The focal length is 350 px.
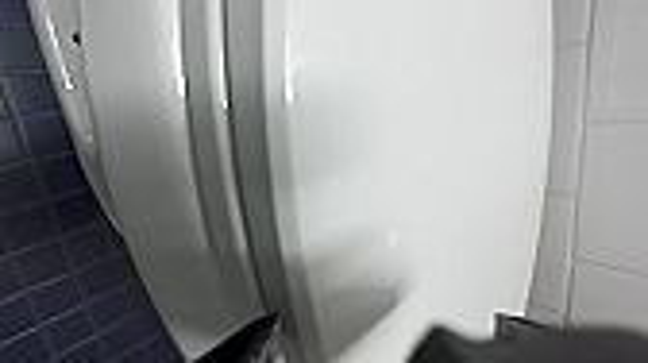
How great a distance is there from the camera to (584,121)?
344mm

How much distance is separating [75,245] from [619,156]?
2.154 feet

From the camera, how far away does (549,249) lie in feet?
1.304

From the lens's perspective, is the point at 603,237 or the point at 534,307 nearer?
the point at 603,237

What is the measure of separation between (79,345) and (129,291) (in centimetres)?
9.2

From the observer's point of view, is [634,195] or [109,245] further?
[109,245]

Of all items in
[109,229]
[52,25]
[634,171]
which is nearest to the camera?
[634,171]

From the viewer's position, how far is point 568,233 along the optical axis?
14.96 inches

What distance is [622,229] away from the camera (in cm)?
34.5

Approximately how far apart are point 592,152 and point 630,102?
53mm

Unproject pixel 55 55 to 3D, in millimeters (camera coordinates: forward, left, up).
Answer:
(433, 332, 170)

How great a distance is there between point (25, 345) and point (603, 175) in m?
0.706

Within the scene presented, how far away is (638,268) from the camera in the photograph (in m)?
0.344

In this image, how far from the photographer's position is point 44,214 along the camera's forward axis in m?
0.454

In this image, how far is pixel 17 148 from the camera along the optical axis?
0.432 metres

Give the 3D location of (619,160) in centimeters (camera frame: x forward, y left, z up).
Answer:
(33.3, -29.0, 3.0)

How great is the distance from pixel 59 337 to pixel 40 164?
238 millimetres

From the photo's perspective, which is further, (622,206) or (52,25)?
(52,25)

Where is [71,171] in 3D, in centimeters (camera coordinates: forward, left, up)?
(47.4, 34.2, 2.6)

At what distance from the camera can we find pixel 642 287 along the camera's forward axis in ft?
1.138

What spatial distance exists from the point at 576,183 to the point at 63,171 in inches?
24.71

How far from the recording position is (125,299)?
532 mm

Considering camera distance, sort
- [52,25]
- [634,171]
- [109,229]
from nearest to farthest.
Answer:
[634,171] → [52,25] → [109,229]
